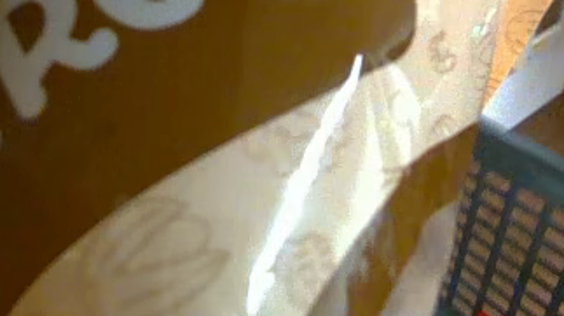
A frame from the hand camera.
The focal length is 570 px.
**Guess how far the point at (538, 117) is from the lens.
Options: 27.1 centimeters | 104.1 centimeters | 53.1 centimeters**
104.1 centimeters

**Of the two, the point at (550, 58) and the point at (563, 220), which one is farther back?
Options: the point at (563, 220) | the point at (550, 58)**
the point at (550, 58)

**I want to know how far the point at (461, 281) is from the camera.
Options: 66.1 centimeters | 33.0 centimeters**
66.1 centimeters

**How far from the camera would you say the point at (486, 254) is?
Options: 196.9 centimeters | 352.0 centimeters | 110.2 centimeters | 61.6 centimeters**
61.6 centimeters

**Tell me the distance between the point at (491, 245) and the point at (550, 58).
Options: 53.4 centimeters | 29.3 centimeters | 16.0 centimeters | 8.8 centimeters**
53.4 centimeters

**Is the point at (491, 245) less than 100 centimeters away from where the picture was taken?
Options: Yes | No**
Yes

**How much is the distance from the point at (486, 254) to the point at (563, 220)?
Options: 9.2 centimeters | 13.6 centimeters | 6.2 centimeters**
9.2 centimeters

